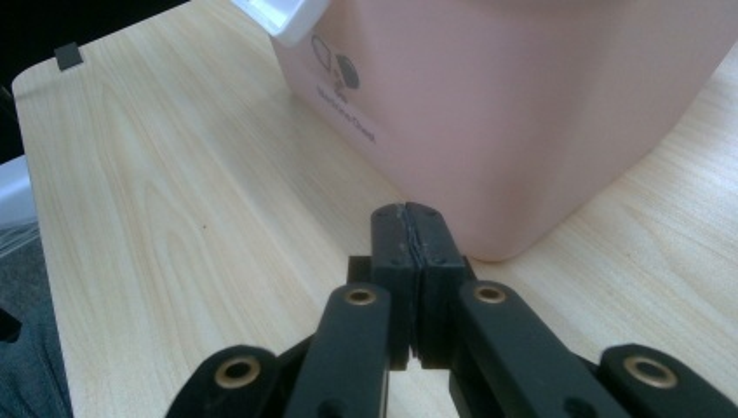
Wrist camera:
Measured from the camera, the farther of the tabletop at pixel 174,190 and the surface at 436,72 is the tabletop at pixel 174,190.
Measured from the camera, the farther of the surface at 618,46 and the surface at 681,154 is the surface at 681,154.
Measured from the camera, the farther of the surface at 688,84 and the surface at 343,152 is the surface at 343,152.
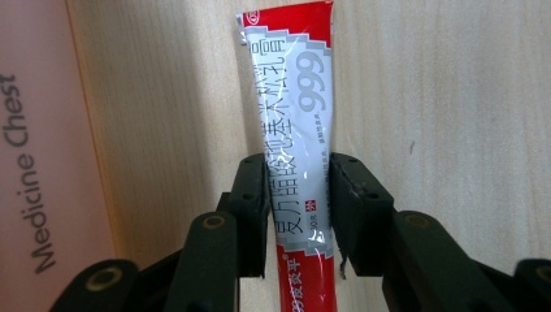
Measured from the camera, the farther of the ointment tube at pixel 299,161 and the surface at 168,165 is the surface at 168,165.
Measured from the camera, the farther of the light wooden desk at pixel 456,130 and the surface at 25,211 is the light wooden desk at pixel 456,130.
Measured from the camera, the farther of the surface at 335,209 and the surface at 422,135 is the surface at 422,135.
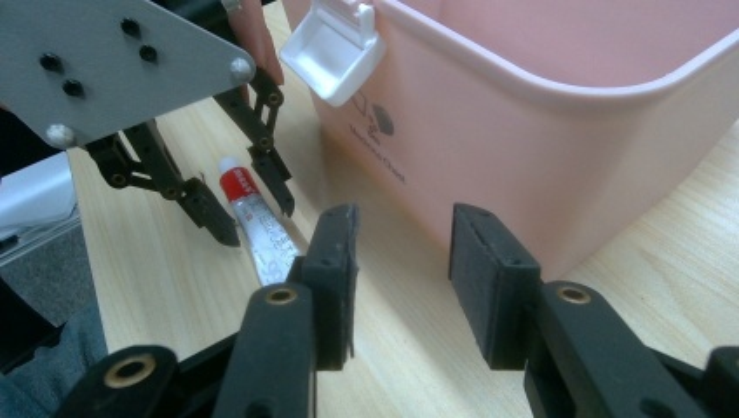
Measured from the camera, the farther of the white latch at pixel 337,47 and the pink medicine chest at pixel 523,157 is the white latch.
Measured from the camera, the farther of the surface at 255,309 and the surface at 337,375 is the surface at 337,375.
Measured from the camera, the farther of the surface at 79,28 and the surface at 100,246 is the surface at 100,246.
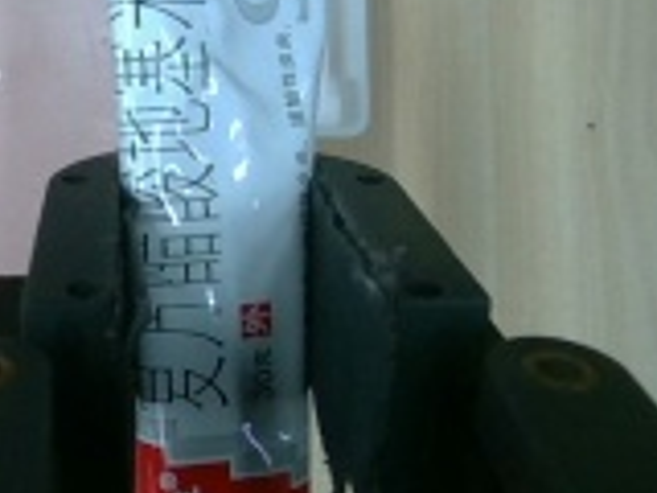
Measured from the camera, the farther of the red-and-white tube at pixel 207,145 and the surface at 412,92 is the surface at 412,92.
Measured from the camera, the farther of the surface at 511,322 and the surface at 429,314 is the surface at 511,322.
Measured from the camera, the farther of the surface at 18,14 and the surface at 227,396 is the surface at 18,14.
